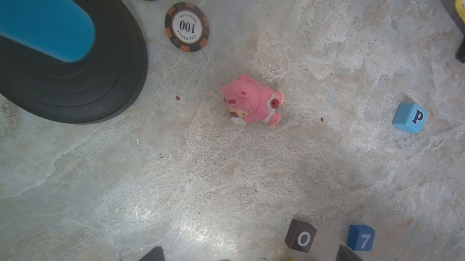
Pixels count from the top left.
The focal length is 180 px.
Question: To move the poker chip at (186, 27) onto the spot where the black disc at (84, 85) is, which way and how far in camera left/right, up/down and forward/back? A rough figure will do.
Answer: left 0.07 meters, down 0.06 meters, back 0.02 meters

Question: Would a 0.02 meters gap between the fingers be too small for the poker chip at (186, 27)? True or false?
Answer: true

